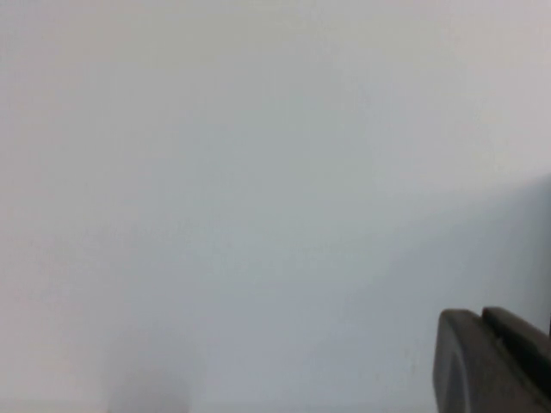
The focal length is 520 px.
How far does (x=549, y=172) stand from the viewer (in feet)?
1.12
